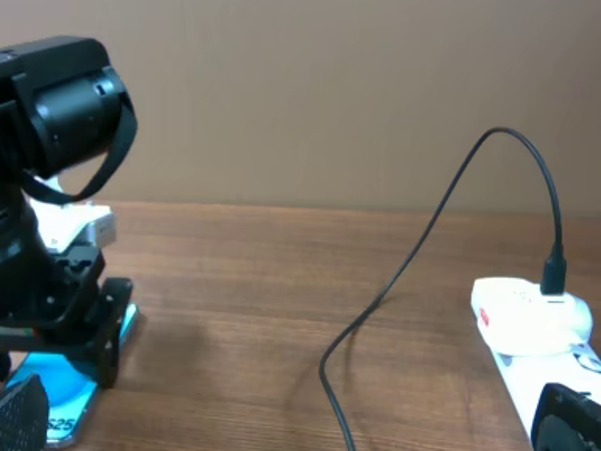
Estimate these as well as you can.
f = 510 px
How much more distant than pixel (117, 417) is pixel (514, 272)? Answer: Roughly 16.2 cm.
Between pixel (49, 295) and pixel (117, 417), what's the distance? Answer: Roughly 10.7 cm.
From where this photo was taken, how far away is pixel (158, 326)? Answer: Roughly 42.3 cm.
